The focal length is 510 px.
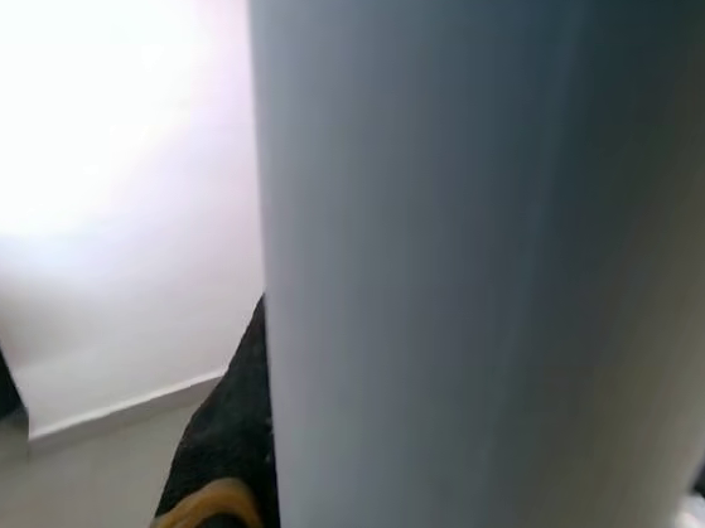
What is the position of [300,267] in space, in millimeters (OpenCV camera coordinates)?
(-6, 0, 55)

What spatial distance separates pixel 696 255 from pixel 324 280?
3.5 centimetres

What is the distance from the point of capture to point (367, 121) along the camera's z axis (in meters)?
0.045

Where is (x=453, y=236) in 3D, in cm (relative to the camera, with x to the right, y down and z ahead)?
(0.9, -0.2, 4.5)

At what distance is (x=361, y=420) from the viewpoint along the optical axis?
5.5 cm

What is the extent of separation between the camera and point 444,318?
0.048m

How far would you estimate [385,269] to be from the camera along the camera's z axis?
0.048 meters

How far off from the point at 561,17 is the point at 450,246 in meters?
0.020

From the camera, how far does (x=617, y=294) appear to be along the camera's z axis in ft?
0.149

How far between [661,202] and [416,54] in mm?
24

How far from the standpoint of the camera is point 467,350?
0.159 ft

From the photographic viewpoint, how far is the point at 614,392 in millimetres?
49

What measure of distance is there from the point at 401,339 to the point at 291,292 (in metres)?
0.014

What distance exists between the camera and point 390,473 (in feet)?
0.183

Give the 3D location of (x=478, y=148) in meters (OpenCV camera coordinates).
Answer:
(0.011, -0.010, 0.042)

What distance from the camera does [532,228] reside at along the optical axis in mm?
44
